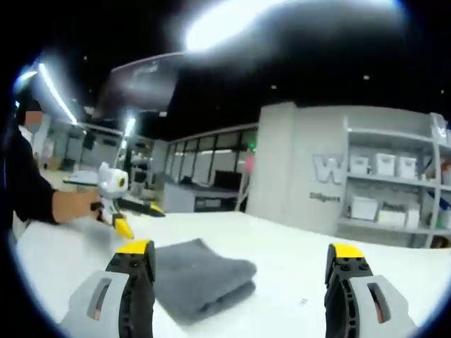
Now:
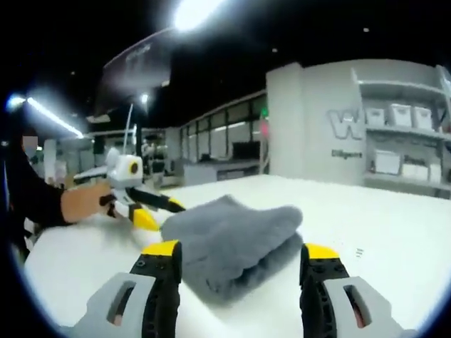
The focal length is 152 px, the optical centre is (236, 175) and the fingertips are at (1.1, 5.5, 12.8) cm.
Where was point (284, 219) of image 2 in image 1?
[241, 269]
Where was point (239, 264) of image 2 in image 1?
[202, 298]
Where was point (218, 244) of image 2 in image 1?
[188, 283]
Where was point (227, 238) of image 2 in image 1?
[194, 278]
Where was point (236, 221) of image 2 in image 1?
[203, 264]
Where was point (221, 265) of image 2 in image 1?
[190, 298]
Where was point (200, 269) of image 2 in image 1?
[174, 298]
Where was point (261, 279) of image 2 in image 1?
[218, 311]
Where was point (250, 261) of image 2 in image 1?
[211, 297]
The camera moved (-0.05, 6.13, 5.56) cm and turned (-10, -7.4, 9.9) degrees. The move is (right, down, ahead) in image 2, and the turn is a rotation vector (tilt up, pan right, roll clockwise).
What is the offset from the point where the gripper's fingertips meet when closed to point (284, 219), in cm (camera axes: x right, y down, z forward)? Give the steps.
Same point in image 1: (241, 269)
Lens distortion: too large to triangulate
Estimated depth ≈ 19.8 cm
Right of the camera ≈ 6.7 cm
Down from the camera ≈ 6.1 cm
From the fingertips = (right, down, depth) − fingertips = (6.7, 6.1, 19.8) − (1.1, 5.5, 12.8) = (5.6, 0.6, 7.0) cm
Between the fingers? no
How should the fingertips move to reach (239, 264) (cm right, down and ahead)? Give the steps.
Same point in image 1: (202, 298)
Lens distortion: too large to triangulate
Estimated depth ≈ 13.6 cm
Right of the camera ≈ 0.3 cm
Down from the camera ≈ 9.2 cm
From the fingertips = (right, down, depth) − fingertips = (0.3, 9.2, 13.6) − (1.1, 5.5, 12.8) = (-0.8, 3.7, 0.8) cm
Between the fingers? no
